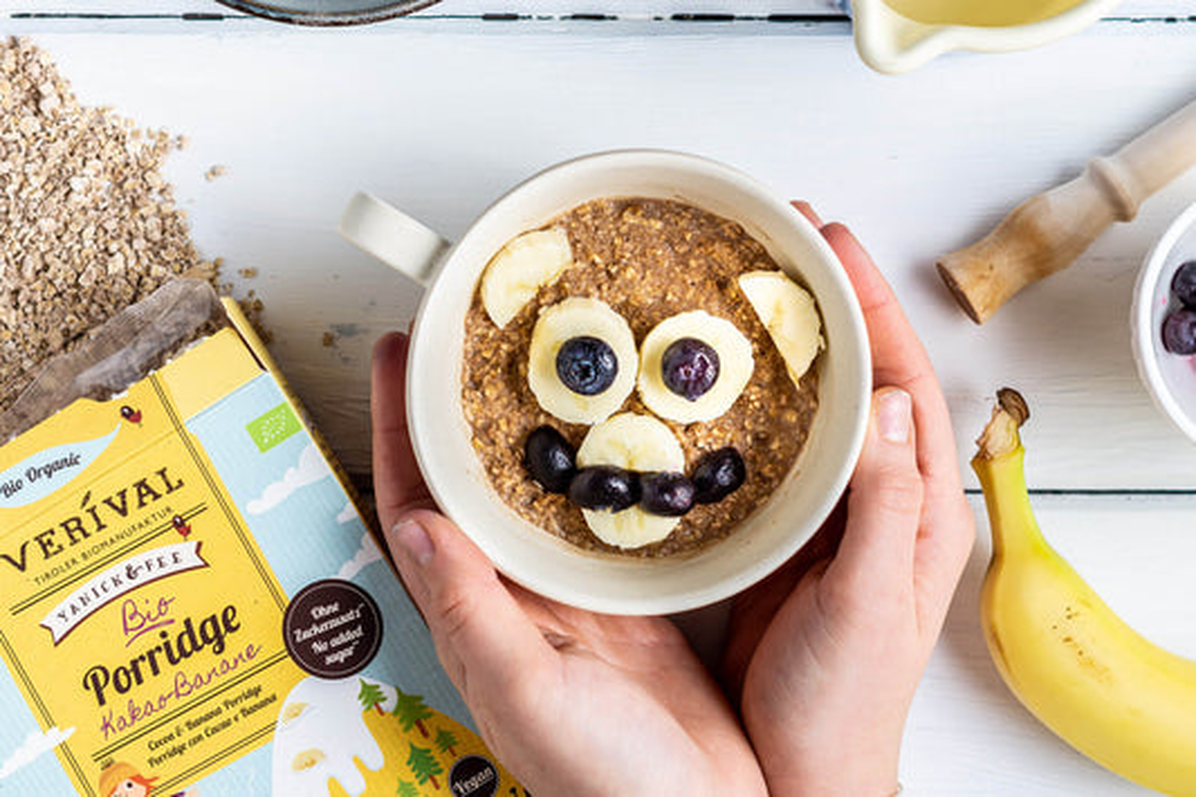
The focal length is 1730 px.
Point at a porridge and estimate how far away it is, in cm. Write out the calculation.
Position in the image: (638, 378)
Opposite edges: (481, 454), (808, 297)
Size in the image = √((808 - 481)² + (454 - 297)²) = 363 px
Real size ≈ 9.0 cm
Depth = focal length × real size / size in the image = 1730 × 9.0 / 363 = 42.9 cm
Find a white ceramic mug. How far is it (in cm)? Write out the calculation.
Position in the image: (454, 429)
Opposite edges: (346, 209), (826, 510)
Size in the image = √((826 - 346)² + (510 - 209)²) = 567 px
Real size ≈ 13.6 cm
Depth = focal length × real size / size in the image = 1730 × 13.6 / 567 = 41.5 cm
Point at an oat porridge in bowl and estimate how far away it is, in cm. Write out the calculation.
Position in the image: (633, 380)
Opposite edges: (346, 223), (840, 492)
Size in the image = √((840 - 346)² + (492 - 223)²) = 562 px
Real size ≈ 13.8 cm
Depth = focal length × real size / size in the image = 1730 × 13.8 / 562 = 42.5 cm
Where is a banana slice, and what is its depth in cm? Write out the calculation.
Position in the image: (631, 456)
Opposite edges: (629, 546), (633, 414)
Size in the image = √((633 - 629)² + (546 - 414)²) = 132 px
Real size ≈ 3.2 cm
Depth = focal length × real size / size in the image = 1730 × 3.2 / 132 = 41.9 cm
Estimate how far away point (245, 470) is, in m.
0.46
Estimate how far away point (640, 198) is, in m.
0.43
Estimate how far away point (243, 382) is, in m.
0.46
